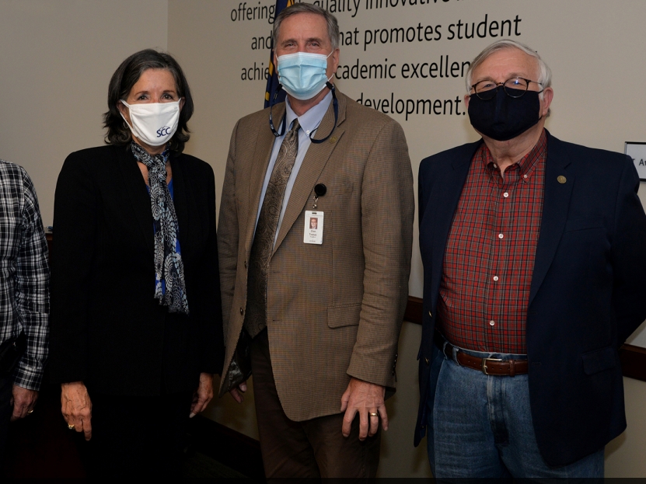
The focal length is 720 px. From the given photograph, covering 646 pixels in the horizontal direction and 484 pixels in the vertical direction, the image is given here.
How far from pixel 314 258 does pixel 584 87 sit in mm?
1044

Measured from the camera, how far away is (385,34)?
291 cm

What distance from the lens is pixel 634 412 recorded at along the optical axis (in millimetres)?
2271

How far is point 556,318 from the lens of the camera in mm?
1800

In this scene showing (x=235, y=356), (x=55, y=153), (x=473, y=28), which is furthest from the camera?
(x=55, y=153)

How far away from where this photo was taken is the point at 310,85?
204 centimetres

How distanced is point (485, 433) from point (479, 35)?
1389 mm

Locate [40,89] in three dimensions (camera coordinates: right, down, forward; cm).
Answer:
(-148, -80, 367)

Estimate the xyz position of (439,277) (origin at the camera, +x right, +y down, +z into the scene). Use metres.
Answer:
(0.31, 0.10, 1.96)

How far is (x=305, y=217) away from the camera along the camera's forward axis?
1997 millimetres

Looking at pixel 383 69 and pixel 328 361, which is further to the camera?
pixel 383 69

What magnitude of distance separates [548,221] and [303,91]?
751 mm

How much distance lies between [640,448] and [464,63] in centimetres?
139

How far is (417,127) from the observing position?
110 inches

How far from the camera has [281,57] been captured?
2069mm

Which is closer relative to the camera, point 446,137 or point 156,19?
point 446,137

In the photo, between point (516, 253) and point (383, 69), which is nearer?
point (516, 253)

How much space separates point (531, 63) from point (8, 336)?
5.34ft

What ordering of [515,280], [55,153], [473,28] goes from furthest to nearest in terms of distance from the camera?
[55,153] → [473,28] → [515,280]

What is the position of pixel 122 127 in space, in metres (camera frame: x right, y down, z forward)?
(-0.57, -0.33, 2.00)

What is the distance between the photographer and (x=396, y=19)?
9.38 ft

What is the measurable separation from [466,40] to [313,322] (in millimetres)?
1238

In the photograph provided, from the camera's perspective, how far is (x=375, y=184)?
1953mm
